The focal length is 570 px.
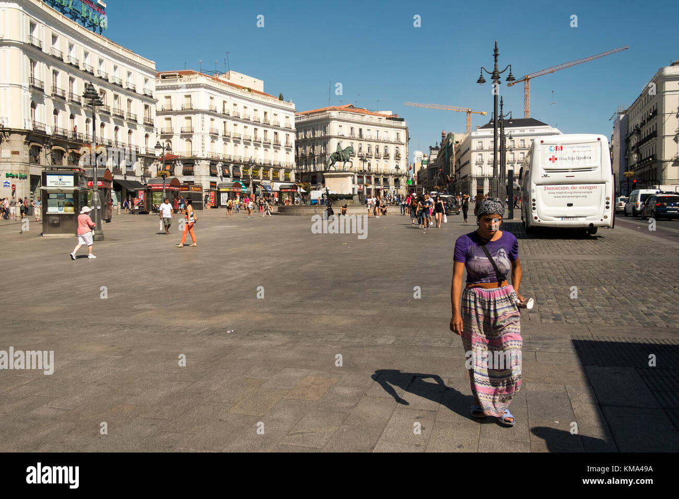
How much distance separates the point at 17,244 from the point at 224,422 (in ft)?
62.2

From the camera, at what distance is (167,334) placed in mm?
6781

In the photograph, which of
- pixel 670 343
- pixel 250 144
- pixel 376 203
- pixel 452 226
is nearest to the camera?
pixel 670 343

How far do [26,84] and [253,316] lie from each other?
132 feet

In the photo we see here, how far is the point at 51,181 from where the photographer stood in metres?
22.6

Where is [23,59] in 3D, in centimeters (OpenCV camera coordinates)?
(-2207, -1325, 3959)

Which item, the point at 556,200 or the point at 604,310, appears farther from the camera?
the point at 556,200

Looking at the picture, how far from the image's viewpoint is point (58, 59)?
4397 centimetres

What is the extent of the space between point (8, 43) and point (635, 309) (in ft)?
142

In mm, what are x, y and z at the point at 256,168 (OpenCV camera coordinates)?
(-11427, -11140, 77812)

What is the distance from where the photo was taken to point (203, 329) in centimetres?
706

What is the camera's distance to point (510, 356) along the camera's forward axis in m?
3.88

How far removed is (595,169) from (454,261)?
15.6 meters

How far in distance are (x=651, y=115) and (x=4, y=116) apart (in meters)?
72.0

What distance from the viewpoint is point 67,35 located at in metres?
45.5

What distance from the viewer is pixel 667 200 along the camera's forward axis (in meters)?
32.2

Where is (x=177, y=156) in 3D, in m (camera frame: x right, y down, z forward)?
(-18.92, -10.88, 66.19)

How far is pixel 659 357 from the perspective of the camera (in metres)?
5.40

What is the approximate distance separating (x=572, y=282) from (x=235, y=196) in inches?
2375

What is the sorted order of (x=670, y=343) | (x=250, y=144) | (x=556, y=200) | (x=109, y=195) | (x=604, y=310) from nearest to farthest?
(x=670, y=343), (x=604, y=310), (x=556, y=200), (x=109, y=195), (x=250, y=144)

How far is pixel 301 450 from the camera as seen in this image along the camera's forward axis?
140 inches
